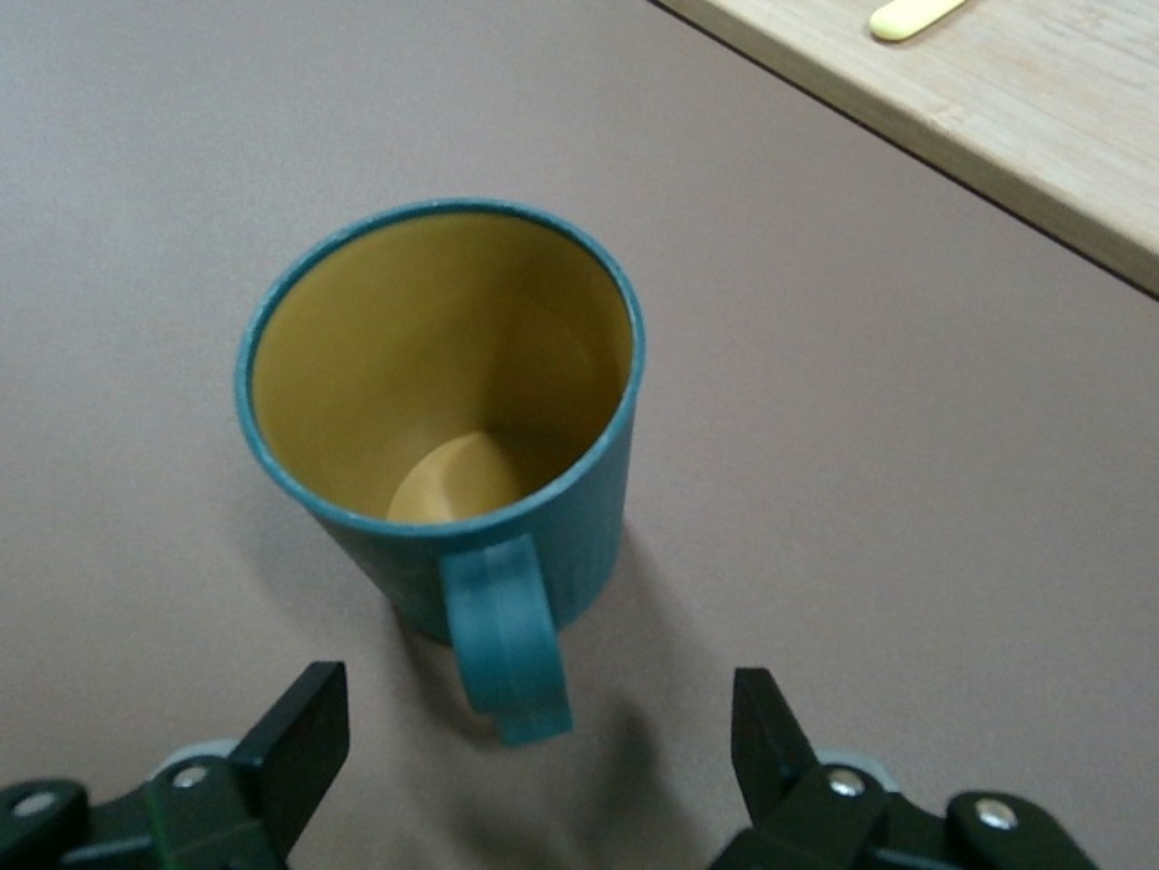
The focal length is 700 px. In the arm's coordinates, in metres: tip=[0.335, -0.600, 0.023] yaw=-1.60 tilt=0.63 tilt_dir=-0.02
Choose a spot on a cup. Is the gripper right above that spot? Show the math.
Cup: pixel (440, 367)
Spot straight below the gripper: (541, 708)
Error right in the picture ≈ -0.030 m
Error up in the picture ≈ 0.093 m
Picture right, in the arm's axes = (cos(yaw), sin(yaw)) = (cos(-1.60), sin(-1.60)) = (-0.029, -1.000)
Picture up, in the arm's axes = (-sin(yaw), cos(yaw)) = (1.000, -0.029)
Move = error right × picture right + error up × picture up = -0.030 × (-0.029, -1.000) + 0.093 × (1.000, -0.029) = (0.094, 0.027) m
New position = tip + move = (0.335, -0.600) + (0.094, 0.027) = (0.429, -0.573) m
Distance to move = √(0.094² + 0.027²) = 0.098 m
Lined up (within 0.02 m)? 0.098 ≥ 0.02, so no
